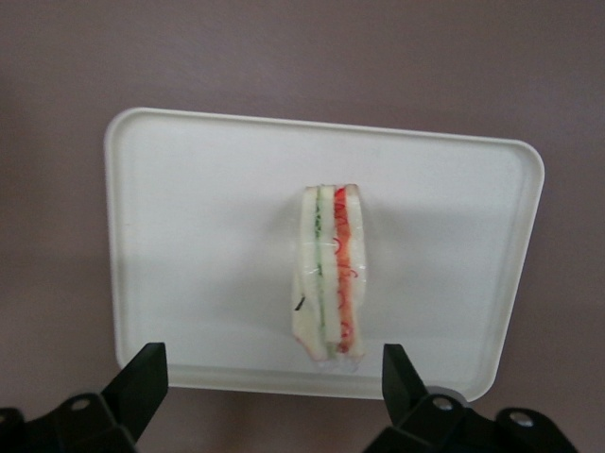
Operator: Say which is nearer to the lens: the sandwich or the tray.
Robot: The sandwich
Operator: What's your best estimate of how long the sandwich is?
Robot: About 5 inches
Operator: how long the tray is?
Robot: About 15 inches
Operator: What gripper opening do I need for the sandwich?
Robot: About 2 inches
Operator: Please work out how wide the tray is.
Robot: About 11 inches
